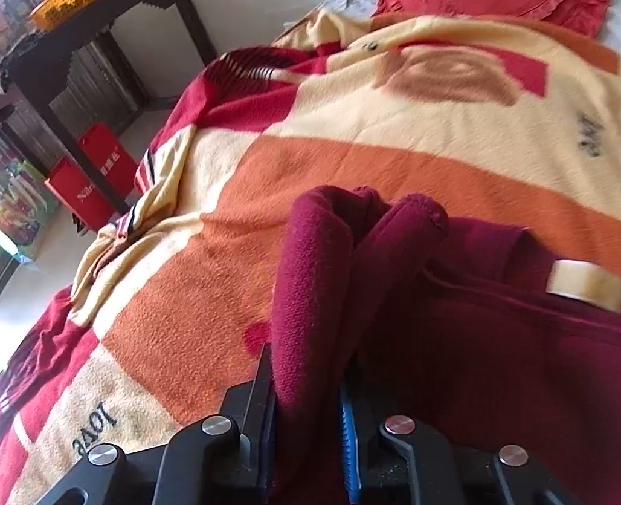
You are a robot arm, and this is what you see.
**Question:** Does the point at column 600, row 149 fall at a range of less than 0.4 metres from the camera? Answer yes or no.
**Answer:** Yes

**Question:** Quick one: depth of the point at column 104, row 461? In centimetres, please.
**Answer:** I'd estimate 6.1 centimetres.

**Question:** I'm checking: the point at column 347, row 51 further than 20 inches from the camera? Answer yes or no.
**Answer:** No

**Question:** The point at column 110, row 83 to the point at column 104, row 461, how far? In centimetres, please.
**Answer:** Just about 245.4 centimetres.

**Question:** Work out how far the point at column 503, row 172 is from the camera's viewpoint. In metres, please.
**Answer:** It's 0.212 metres away.

